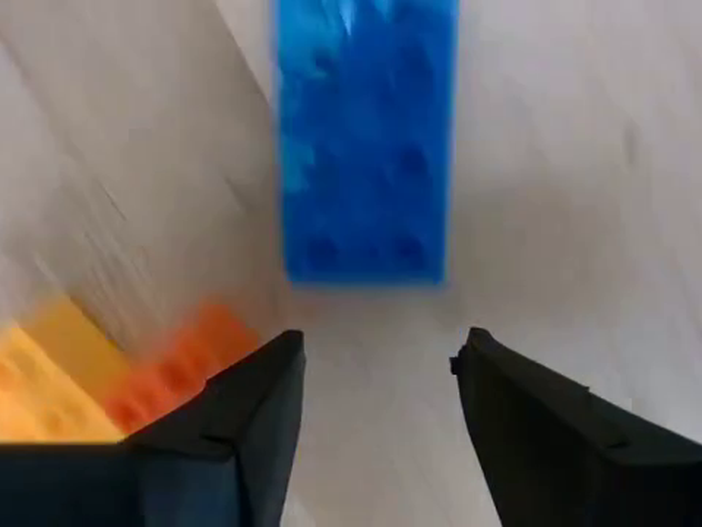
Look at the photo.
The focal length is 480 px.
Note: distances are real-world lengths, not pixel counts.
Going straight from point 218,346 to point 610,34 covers 10.7 cm.
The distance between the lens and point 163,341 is 12.0 cm.
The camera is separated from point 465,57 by 9.8 cm.
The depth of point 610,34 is 9.5 cm.
